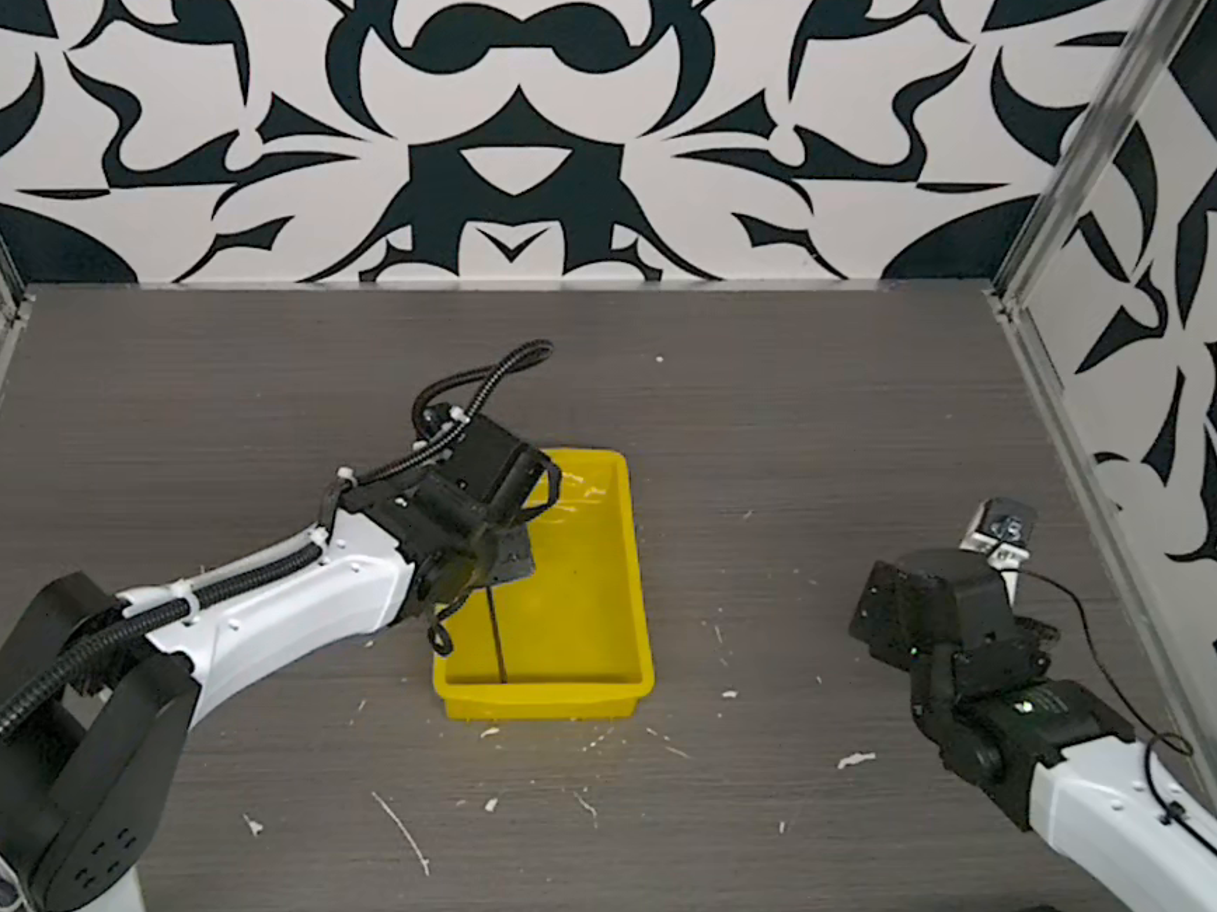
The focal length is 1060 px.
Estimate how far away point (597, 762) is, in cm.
89.2
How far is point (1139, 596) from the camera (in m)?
1.04
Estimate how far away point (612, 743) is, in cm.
89.6
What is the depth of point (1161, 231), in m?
1.03
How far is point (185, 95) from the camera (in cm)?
108.9
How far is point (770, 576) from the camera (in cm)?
100.1
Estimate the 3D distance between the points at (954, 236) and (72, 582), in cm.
107.8
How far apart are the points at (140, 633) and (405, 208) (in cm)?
77.4
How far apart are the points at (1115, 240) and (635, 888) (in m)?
0.82
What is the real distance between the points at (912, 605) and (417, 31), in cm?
69.5
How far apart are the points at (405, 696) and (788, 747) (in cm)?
32.8
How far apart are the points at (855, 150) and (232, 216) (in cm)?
69.1
